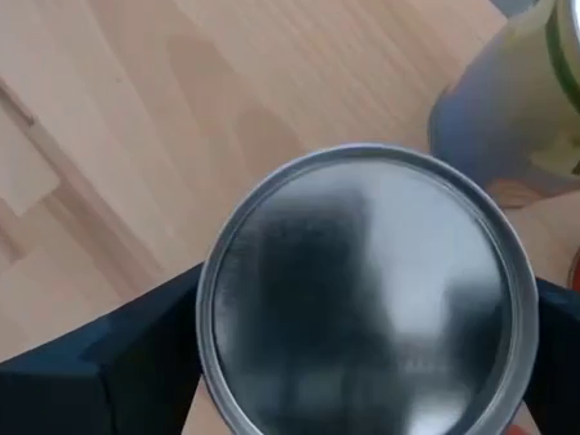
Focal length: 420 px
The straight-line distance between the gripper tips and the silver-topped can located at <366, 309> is 3 cm.
